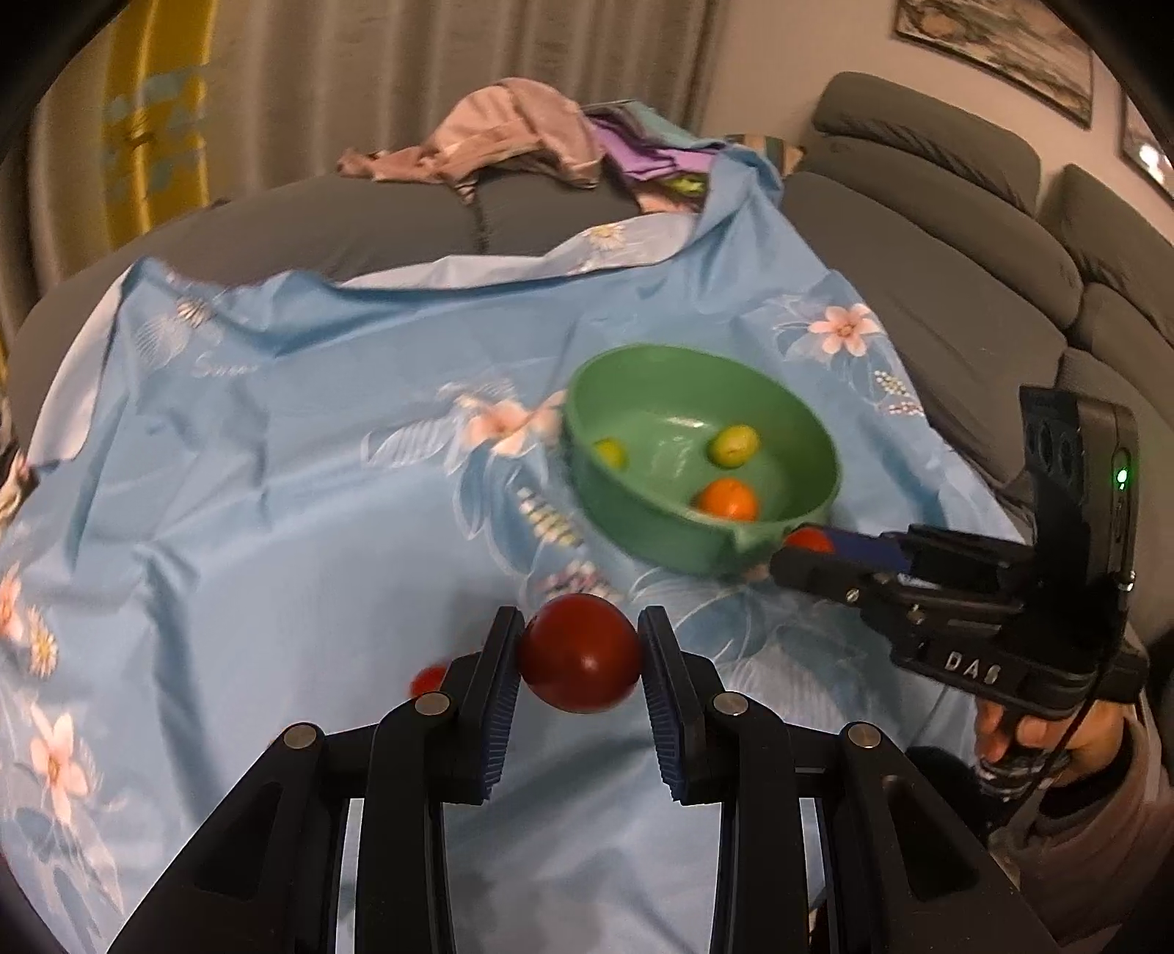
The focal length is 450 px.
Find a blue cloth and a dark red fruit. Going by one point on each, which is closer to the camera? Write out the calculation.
Blue cloth: at (303, 488), depth ≈ 28.4 cm
Dark red fruit: at (580, 647), depth ≈ 10.0 cm
Comparison: 10.0 < 28.4
Closer: dark red fruit
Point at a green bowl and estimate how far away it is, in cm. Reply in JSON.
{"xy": [658, 398], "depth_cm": 39.1}
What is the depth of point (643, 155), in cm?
55.0
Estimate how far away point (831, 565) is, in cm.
15.6
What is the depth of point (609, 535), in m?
0.309
